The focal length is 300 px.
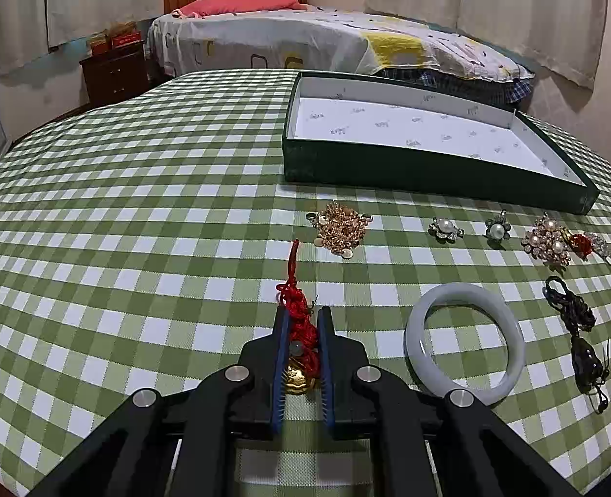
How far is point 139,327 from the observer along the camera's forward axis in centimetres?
13.3

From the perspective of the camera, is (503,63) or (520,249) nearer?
(520,249)

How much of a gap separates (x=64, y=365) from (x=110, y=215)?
0.394ft

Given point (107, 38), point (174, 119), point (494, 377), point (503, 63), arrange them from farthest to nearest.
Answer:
point (107, 38) > point (503, 63) > point (174, 119) > point (494, 377)

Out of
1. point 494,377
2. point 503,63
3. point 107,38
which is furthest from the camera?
point 107,38

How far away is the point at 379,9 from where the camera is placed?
1669 mm

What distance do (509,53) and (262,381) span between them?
1.971 meters

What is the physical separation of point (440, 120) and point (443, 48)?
0.721 metres

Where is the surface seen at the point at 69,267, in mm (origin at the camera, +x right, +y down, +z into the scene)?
(-158, 14, 154)

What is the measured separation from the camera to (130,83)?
5.233 feet

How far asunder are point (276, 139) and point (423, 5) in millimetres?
2037

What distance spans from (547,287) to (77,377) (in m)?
0.288

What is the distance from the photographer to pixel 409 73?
2.076ft

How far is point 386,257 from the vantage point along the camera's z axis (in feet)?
0.572

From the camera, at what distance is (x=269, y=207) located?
0.201m

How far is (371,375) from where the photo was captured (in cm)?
7.3

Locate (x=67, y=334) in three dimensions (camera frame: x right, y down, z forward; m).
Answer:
(-0.132, 0.049, 0.122)

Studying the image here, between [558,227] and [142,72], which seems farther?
[142,72]

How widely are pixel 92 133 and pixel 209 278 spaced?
316 millimetres

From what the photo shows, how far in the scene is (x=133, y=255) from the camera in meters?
0.166

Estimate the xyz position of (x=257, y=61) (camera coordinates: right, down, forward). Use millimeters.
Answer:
(-153, -597, 815)

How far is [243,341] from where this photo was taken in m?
0.134

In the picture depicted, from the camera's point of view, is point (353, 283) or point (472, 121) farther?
point (472, 121)
